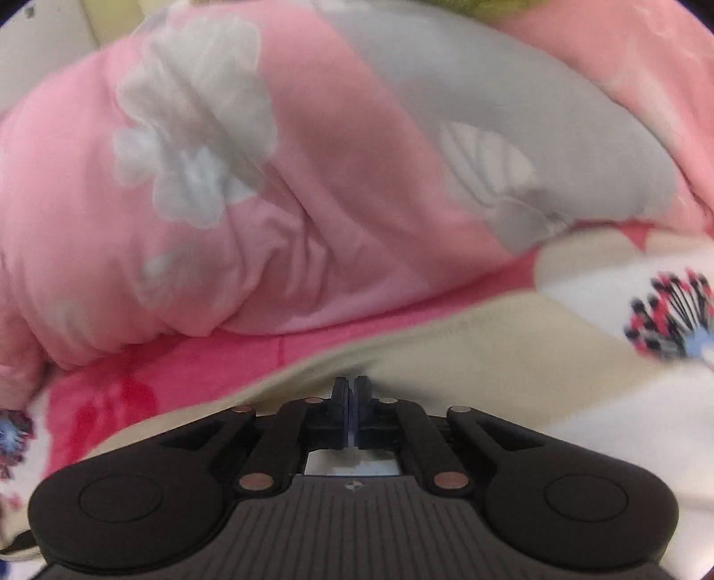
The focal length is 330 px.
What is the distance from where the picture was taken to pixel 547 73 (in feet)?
0.33

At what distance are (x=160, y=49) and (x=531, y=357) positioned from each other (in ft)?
0.78

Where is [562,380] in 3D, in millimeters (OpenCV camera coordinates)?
(98, 35, 134)

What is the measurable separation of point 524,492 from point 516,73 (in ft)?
0.48

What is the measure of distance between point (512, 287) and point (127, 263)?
206 mm

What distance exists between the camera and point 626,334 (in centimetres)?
13.5

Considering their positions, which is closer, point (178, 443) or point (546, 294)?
point (178, 443)

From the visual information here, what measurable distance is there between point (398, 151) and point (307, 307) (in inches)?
3.66

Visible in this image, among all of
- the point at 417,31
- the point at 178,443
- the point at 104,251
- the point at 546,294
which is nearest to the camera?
the point at 178,443

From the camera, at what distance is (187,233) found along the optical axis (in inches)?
5.65

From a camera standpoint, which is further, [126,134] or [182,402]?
[182,402]

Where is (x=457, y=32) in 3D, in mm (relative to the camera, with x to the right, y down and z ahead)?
(42, -112, 97)

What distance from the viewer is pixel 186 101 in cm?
11.7

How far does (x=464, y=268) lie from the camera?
0.544 feet

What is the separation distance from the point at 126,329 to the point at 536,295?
245 mm

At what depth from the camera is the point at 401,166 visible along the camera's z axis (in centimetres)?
13.1

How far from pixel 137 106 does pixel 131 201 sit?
0.160ft

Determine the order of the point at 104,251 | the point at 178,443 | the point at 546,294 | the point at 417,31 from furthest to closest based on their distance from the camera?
the point at 546,294 > the point at 104,251 > the point at 417,31 > the point at 178,443

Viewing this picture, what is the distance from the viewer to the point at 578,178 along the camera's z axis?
124 mm

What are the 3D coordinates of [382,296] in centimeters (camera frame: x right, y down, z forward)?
(1.5, -0.5, 17.4)

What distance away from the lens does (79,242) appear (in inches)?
5.00

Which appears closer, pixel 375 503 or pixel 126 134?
pixel 375 503

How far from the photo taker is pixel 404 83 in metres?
0.11
